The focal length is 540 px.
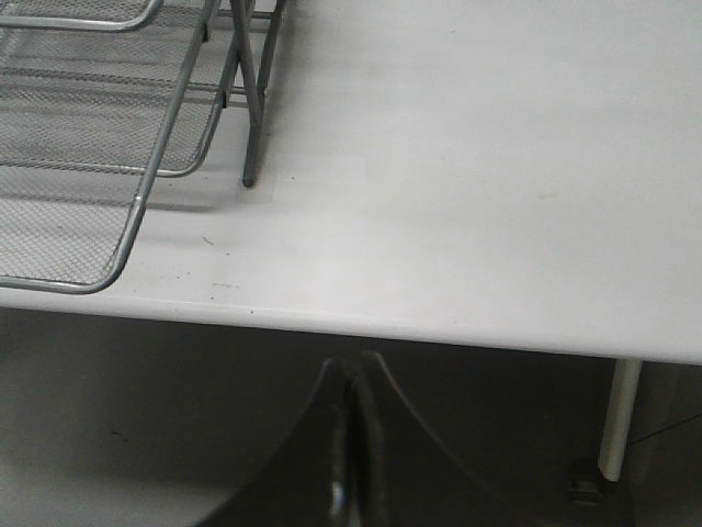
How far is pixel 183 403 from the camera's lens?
1120mm

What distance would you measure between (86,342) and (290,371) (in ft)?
1.300

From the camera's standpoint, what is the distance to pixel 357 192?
0.446 m

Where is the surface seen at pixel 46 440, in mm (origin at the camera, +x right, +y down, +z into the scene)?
(-605, 381, 1094)

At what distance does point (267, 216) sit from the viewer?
17.12 inches

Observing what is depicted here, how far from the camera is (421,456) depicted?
7.5cm

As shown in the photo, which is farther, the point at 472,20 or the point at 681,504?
the point at 681,504

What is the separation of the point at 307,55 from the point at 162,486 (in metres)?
0.890

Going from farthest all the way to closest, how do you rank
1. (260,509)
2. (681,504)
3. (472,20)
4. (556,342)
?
1. (681,504)
2. (472,20)
3. (556,342)
4. (260,509)

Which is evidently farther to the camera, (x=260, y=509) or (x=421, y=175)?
(x=421, y=175)

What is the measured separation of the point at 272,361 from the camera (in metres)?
0.994

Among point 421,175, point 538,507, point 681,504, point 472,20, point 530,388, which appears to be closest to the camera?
point 421,175

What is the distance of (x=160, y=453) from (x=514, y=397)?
2.298ft

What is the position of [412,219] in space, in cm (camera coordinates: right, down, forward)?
(5.2, -2.5, 43.3)

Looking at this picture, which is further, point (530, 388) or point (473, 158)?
point (530, 388)

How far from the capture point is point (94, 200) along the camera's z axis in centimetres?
44.3

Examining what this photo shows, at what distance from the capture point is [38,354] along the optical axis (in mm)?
1066

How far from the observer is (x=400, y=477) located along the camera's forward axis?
70 mm

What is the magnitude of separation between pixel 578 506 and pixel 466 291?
762 millimetres

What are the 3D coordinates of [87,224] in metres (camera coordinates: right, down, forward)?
(-0.207, -0.021, 0.432)

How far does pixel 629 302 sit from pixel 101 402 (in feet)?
3.472

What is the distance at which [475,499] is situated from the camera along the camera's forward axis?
64 mm

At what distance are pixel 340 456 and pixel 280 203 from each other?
0.375m
